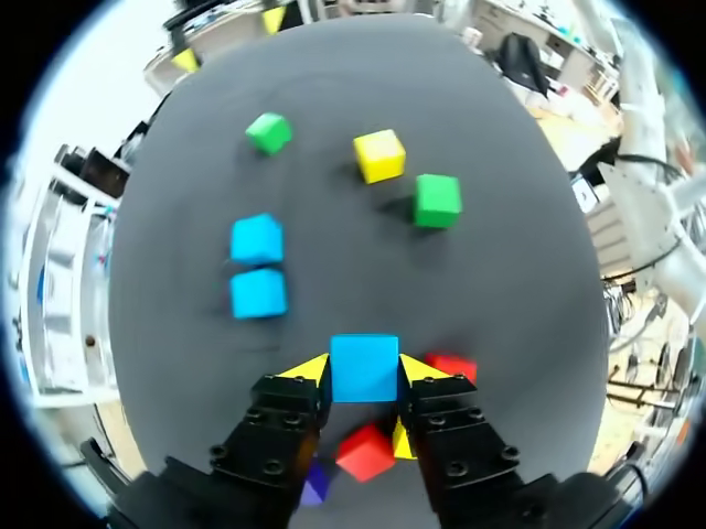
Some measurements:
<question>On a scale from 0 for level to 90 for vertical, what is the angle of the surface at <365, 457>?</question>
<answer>1 deg</answer>
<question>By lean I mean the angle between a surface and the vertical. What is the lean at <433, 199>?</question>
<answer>90 deg</answer>
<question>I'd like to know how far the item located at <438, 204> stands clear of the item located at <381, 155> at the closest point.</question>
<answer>20 mm</answer>
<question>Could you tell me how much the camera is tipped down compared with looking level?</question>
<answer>76 deg</answer>
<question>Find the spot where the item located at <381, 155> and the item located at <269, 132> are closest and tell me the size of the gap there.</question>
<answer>83 mm</answer>
